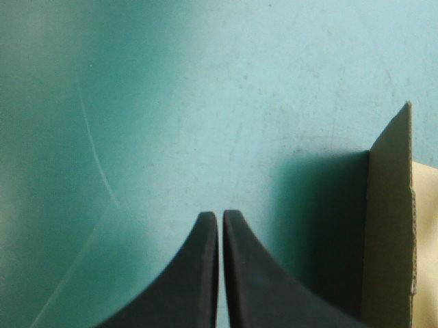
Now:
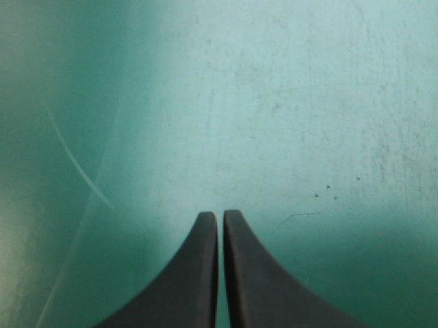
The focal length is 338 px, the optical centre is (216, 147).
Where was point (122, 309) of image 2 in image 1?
on the gripper
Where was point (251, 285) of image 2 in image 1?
on the gripper
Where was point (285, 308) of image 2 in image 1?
on the gripper
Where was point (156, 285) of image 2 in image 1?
on the gripper
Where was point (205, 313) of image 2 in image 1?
on the gripper
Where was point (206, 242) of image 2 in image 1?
on the gripper
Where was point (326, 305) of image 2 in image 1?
on the gripper
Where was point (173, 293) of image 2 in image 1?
on the gripper
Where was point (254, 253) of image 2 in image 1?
on the gripper
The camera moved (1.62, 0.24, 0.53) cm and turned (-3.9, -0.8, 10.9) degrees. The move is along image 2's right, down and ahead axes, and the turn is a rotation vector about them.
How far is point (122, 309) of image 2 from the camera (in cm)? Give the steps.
In image 1: it moves with the camera, so can't triangulate
Estimated depth ≈ 6.5 cm
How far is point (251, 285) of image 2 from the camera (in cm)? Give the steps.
In image 1: it moves with the camera, so can't triangulate
Estimated depth ≈ 7.2 cm
